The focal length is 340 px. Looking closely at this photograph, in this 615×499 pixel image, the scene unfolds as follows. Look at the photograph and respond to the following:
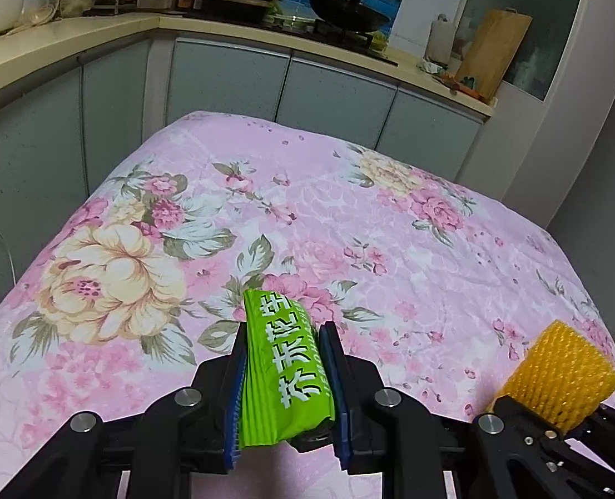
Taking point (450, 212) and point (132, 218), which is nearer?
point (132, 218)

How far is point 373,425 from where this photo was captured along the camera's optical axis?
0.07m

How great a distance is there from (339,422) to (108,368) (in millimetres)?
151

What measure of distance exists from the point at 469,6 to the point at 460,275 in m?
1.59

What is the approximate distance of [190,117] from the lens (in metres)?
0.42

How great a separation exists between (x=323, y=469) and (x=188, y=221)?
0.21 metres

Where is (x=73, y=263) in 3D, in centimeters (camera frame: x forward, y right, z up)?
(20.0, -16.3, -1.0)

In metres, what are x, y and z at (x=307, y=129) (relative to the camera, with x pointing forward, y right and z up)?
(1.099, 0.003, 0.402)

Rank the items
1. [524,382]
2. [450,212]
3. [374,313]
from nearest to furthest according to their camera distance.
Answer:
1. [524,382]
2. [374,313]
3. [450,212]

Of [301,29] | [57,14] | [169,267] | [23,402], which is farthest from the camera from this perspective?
[301,29]

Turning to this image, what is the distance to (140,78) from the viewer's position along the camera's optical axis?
2.823ft

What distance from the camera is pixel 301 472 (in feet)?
0.50

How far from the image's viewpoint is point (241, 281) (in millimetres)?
241

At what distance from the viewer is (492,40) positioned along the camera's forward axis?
100.4cm

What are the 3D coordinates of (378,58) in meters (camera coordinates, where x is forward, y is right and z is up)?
(1.033, 0.253, 0.654)

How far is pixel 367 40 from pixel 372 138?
43.5 centimetres

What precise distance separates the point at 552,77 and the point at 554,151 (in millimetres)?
248

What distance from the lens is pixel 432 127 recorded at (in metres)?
1.11

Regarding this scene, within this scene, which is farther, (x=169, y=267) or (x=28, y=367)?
(x=169, y=267)

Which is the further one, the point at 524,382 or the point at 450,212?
the point at 450,212

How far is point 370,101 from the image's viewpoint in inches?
41.17

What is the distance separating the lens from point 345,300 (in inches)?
10.13

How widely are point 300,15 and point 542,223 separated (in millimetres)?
1339
